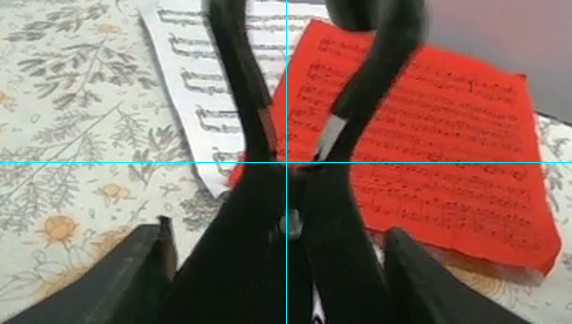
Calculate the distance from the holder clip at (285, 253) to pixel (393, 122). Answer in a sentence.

The distance is about 442mm.

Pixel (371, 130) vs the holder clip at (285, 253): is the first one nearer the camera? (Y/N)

N

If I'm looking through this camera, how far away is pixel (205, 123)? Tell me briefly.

Roughly 506mm from the viewpoint.

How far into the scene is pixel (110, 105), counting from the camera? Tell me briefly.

Roughly 513mm from the viewpoint.

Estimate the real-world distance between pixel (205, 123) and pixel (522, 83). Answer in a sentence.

It comes to 310mm.

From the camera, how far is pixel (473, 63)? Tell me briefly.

Roughly 662mm from the viewpoint.

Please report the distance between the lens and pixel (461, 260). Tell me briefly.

436mm.

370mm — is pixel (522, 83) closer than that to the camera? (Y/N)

N

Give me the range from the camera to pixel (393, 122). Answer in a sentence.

I'd estimate 552mm.

